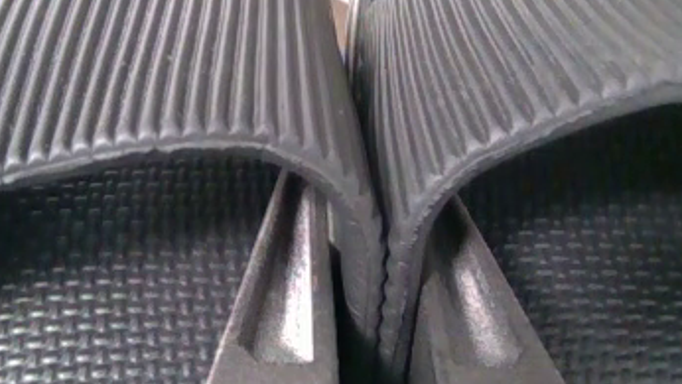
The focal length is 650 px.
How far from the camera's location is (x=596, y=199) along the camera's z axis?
15.1 centimetres

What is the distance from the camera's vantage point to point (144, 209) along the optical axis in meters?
0.133

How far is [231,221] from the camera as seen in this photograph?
133 mm

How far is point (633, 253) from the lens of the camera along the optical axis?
0.149 metres

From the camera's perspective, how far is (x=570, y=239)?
5.79 inches

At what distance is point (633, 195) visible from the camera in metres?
0.150

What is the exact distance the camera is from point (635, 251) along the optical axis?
0.149 m
